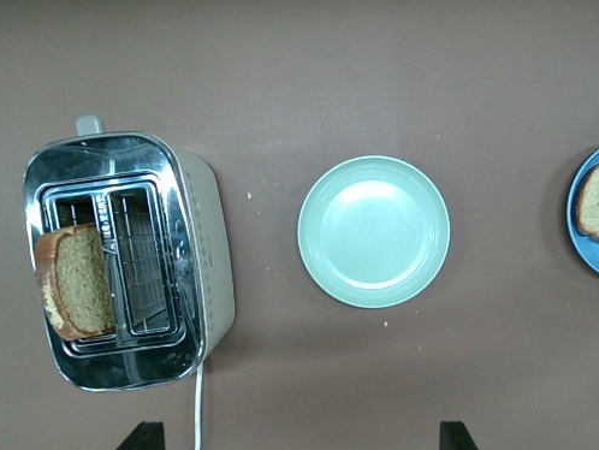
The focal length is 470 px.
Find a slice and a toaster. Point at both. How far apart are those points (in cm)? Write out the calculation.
Slice: at (71, 274), depth ≈ 41.7 cm
Toaster: at (149, 195), depth ≈ 43.5 cm
Gap in the image plane ≈ 9.8 cm
Depth gap = 43.5 - 41.7 = 1.8 cm
Straight-line distance = √(gap in the image plane² + depth gap²) = √(9.8² + 1.8²) = 10.0 cm
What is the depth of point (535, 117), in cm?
62.4
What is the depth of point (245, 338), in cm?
63.7
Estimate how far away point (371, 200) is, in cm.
61.9
